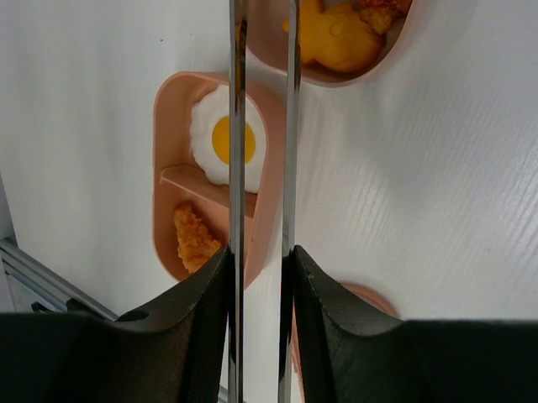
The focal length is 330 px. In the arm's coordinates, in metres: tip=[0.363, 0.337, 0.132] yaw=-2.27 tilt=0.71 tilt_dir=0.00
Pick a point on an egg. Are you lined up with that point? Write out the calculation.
Egg: at (210, 115)
Going straight down, the gripper lands at: (337, 185)
Offset right in the image ≈ -0.104 m
Offset up in the image ≈ 0.046 m
Image right, in the arm's axes = (cos(yaw), sin(yaw)) = (cos(-2.27), sin(-2.27)) = (-0.644, -0.765)
Image up, in the arm's axes = (-sin(yaw), cos(yaw)) = (0.765, -0.644)
Move = offset right · image right + offset up · image up = -0.104 · (-0.644, -0.765) + 0.046 · (0.765, -0.644) = (0.102, 0.050) m
New position = tip + move = (0.363, 0.337) + (0.102, 0.050) = (0.465, 0.387) m
Length of the move = √(0.102² + 0.050²) = 0.114 m
Lined up (within 0.02 m)? 0.114 ≥ 0.02, so no
